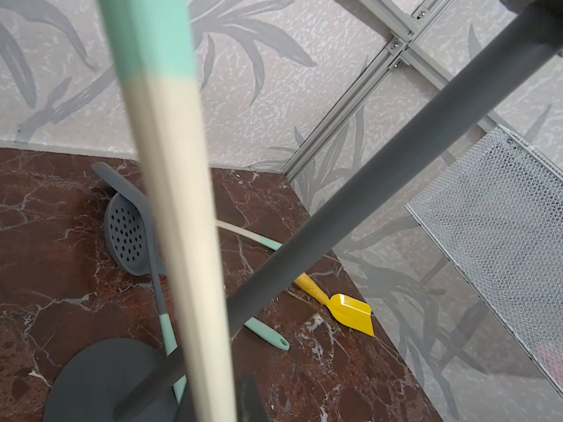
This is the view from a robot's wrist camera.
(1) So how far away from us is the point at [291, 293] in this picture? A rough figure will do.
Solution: About 609 mm.
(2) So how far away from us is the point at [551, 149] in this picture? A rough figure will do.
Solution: About 632 mm.
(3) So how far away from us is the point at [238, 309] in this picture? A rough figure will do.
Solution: About 220 mm.
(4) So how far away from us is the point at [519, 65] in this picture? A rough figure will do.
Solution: About 138 mm.
